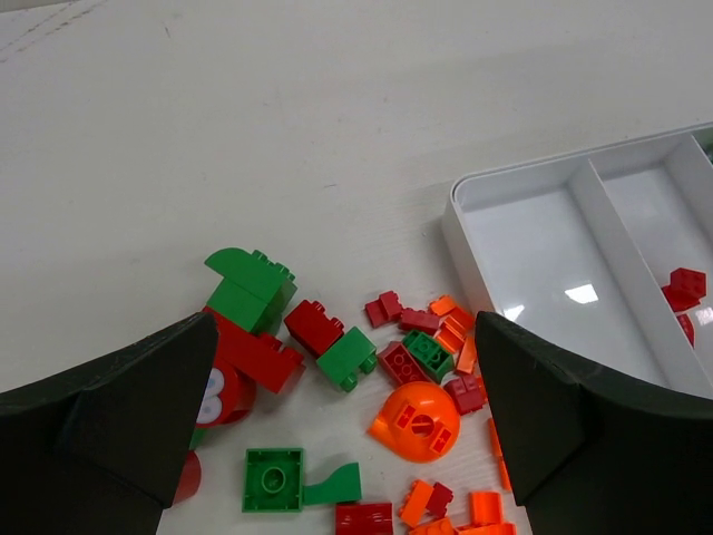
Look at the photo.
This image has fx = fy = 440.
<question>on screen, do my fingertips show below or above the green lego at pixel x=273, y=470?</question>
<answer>In the photo, the fingertips are above the green lego at pixel x=273, y=470.</answer>
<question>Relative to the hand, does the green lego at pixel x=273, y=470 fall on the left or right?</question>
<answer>Left, judging by the image.</answer>
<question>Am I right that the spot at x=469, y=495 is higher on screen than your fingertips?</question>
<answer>No.</answer>
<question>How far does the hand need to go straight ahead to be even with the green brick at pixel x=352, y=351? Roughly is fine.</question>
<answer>Looks like 0.04m.</answer>
